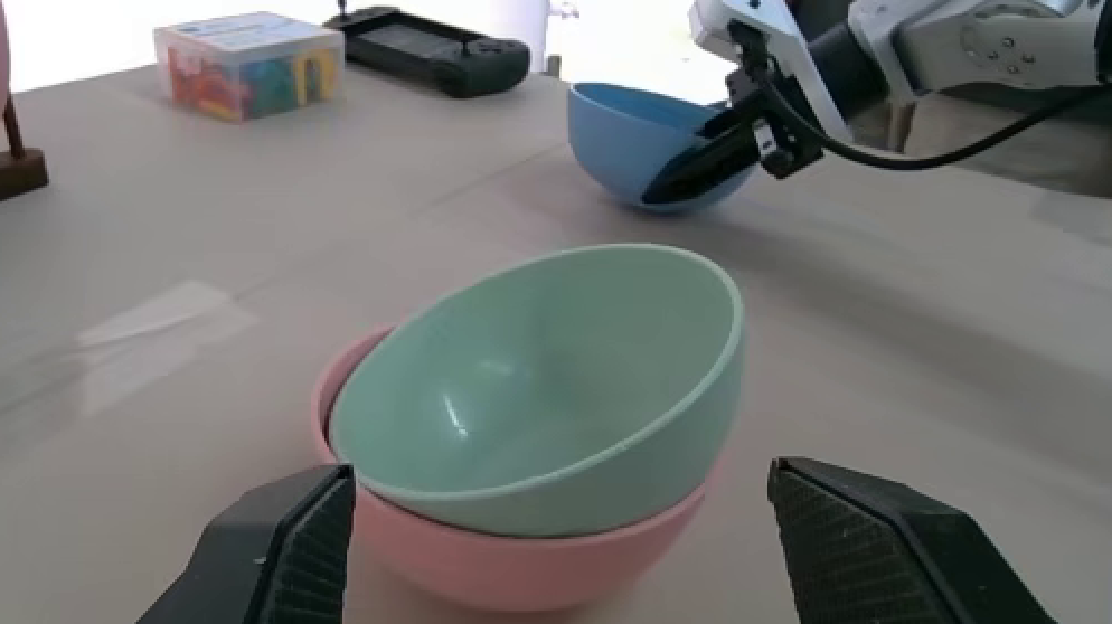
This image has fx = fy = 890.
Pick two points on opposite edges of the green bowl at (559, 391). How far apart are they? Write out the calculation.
Physical size ≈ 11.9 cm
Edge pixels: (343, 391), (739, 391)
Size in pixels = 739 - 343 = 396 px
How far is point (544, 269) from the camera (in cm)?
31.3
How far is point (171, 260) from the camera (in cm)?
48.3
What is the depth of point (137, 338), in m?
0.413
